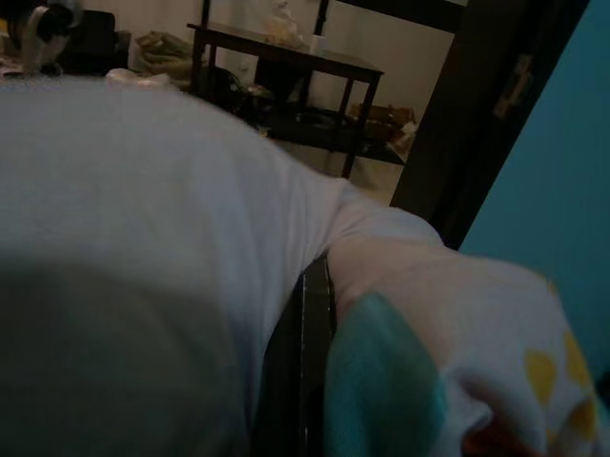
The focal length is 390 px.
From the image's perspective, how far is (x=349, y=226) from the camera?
3.94 inches

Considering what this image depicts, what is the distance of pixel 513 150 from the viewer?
0.557 meters

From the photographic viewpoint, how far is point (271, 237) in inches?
3.57

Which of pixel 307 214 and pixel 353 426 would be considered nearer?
pixel 353 426

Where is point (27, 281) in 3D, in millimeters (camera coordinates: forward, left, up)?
(77, 56, -11)

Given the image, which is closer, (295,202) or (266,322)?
(266,322)

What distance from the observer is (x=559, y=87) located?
0.512 meters

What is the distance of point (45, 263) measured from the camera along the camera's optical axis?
0.254 feet

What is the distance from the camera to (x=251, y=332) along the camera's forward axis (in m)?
0.072

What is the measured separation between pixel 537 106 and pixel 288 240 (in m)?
0.559

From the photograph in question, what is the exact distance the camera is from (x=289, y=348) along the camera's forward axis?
0.227ft

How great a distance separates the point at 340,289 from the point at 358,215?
2.7cm

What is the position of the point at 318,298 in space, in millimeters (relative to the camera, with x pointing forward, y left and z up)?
(78, -2, -14)

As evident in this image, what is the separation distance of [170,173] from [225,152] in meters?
0.017

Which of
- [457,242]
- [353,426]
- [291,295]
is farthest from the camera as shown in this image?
[457,242]

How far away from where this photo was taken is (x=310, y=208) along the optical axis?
0.104 m

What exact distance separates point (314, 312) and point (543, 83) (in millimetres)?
572
